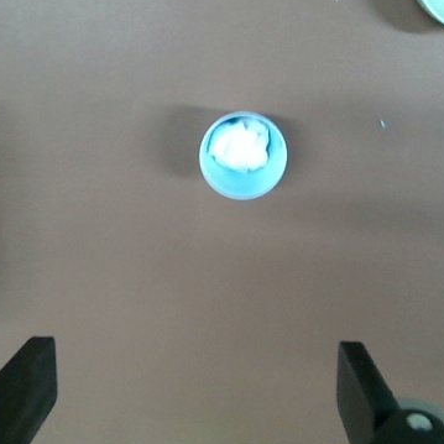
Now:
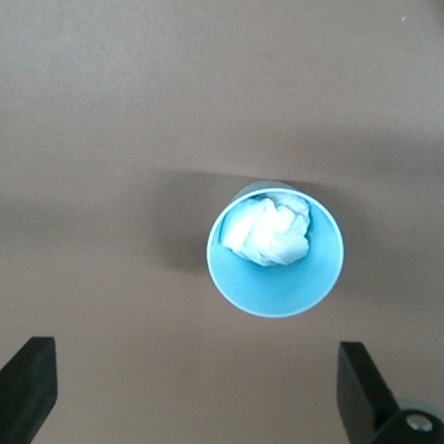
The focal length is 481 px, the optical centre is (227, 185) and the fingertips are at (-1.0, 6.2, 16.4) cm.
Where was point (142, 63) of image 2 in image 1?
[154, 28]
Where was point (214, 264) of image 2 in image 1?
[204, 165]
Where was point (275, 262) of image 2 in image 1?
[244, 168]
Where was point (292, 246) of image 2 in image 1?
[256, 155]
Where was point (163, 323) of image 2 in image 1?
[168, 214]
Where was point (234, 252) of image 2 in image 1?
[216, 160]
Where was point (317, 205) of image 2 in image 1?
[273, 128]
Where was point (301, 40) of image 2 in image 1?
[265, 14]
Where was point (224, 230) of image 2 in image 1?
[210, 143]
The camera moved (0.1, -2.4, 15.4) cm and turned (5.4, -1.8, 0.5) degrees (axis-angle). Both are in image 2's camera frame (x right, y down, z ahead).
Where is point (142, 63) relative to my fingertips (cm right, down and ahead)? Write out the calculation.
Match in image 1: (154, 28)
Lens distortion: small
Corrected for the turn = (154, 28) rotated by (-5.4, 1.8, -0.5) degrees = (170, 78)
Disparity in x = 170 - 142 = 28 px
Pixels from centre = 170 - 227 = -57 px
Depth = (focal length * move right - pixels from centre * move ahead) / disparity = (481 * 0.1 - (-57) * 15.4) / 28 = (48.1 - (-877.8)) / 28 = 925.9 / 28 = 33.1 cm
Right of the camera = (x - centre x) * depth / focal length = (142 - 227) * 33.1 / 481 = -5.8 cm
Down from the camera = (y - centre y) * depth / focal length = (63 - 185) * 33.1 / 481 = -8.4 cm
From the fingertips = (right, down, depth) - fingertips = (-5.8, -8.4, 33.1) - (-1.0, 6.2, 16.4) = (-4.8, -14.6, 16.7) cm
If I closed now, would that point be between the fingertips? no
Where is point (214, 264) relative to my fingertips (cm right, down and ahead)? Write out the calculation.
Match in image 1: (204, 165)
Lens distortion: small
Corrected for the turn = (204, 165) rotated by (-5.4, 1.8, -0.5) degrees = (219, 211)
Disparity in y = 211 - 264 = -53 px
Pixels from centre = 211 - 185 = 26 px
Depth = (focal length * move down - pixels from centre * move ahead) / disparity = (481 * (-2.4) - 26 * 15.4) / (-53) = (-1154.4 - 400.4) / (-53) = -1554.8 / (-53) = 29.3 cm
Right of the camera = (x - centre x) * depth / focal length = (214 - 227) * 29.3 / 481 = -0.8 cm
Down from the camera = (y - centre y) * depth / focal length = (264 - 185) * 29.3 / 481 = 4.8 cm
From the fingertips = (right, down, depth) - fingertips = (-0.8, 4.8, 29.3) - (-1.0, 6.2, 16.4) = (0.2, -1.4, 12.9) cm
If I closed now, would that point be between the fingertips? no
